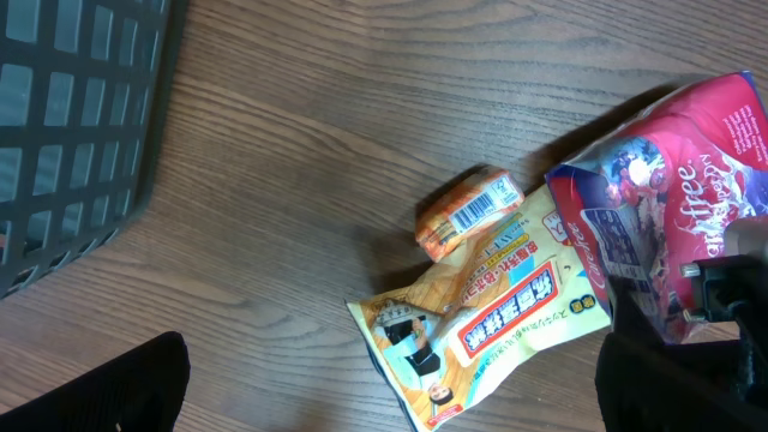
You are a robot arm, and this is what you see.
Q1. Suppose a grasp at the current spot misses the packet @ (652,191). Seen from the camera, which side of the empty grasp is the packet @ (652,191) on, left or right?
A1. right

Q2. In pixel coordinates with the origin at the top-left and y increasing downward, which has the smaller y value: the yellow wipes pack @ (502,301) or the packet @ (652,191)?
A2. the packet

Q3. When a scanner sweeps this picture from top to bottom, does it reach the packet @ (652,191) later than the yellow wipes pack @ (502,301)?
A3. no

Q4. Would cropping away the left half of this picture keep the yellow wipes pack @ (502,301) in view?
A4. yes

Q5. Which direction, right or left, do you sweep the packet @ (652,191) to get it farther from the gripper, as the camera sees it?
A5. right

